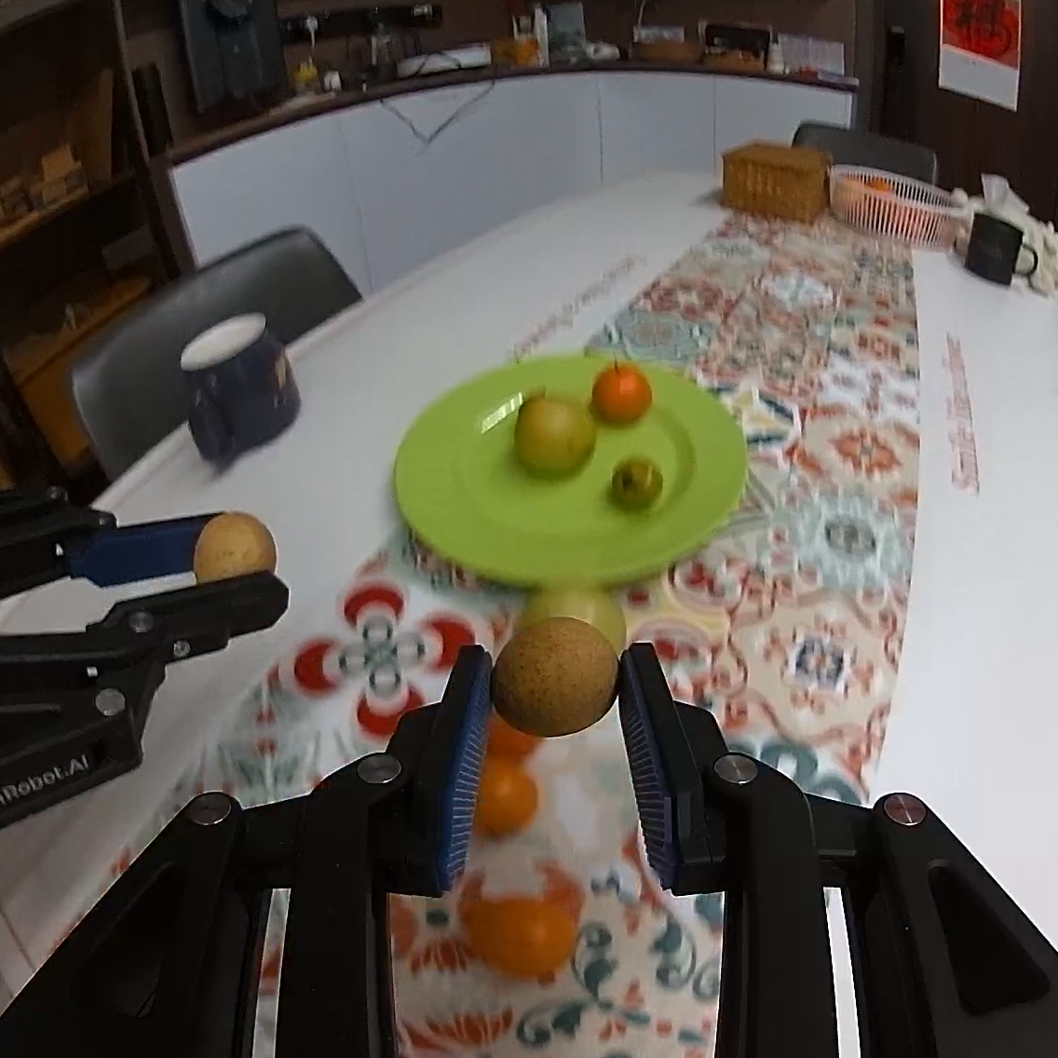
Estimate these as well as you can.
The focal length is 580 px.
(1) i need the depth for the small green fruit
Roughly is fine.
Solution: About 0.32 m.
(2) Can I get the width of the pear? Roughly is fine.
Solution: About 0.05 m.
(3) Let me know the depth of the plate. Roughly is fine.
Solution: About 0.35 m.
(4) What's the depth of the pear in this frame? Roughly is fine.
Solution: About 0.33 m.
